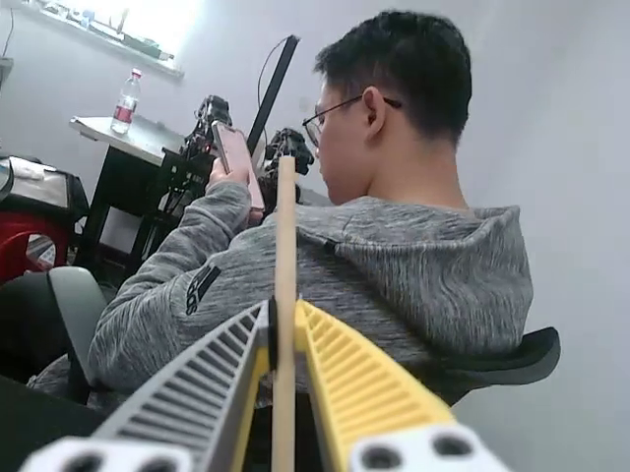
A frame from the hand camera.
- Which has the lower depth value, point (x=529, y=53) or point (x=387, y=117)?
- Point (x=387, y=117)
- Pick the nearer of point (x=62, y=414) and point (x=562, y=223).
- Point (x=62, y=414)
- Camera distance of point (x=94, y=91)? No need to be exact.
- 1.8 m
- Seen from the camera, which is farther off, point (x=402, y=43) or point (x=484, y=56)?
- Point (x=484, y=56)
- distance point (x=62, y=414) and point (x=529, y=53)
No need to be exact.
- 1.7 m
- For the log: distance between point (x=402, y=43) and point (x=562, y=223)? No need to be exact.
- 0.9 m
